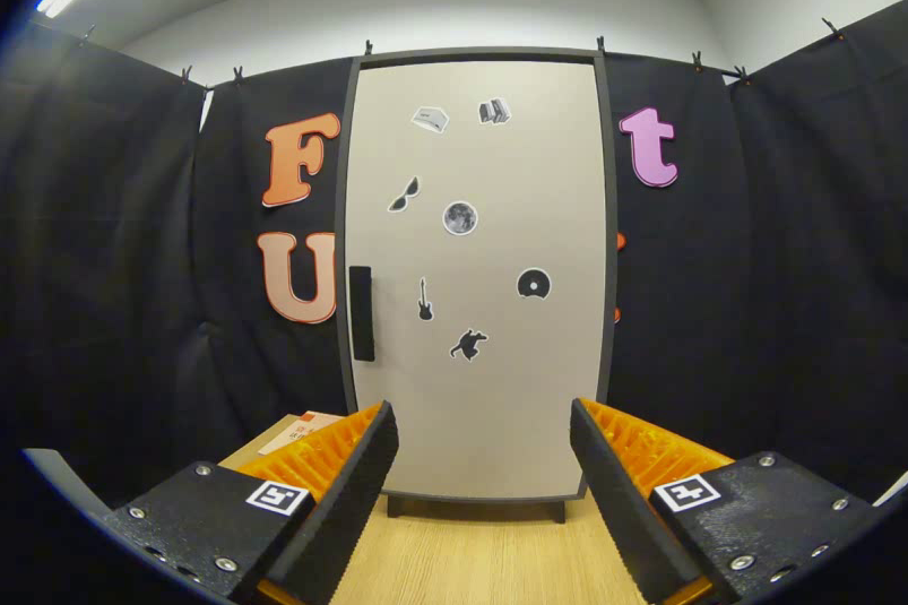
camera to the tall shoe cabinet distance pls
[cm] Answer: Approximately 44.3 cm
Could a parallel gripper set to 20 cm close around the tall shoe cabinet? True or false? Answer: False
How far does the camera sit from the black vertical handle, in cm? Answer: Approximately 45.5 cm
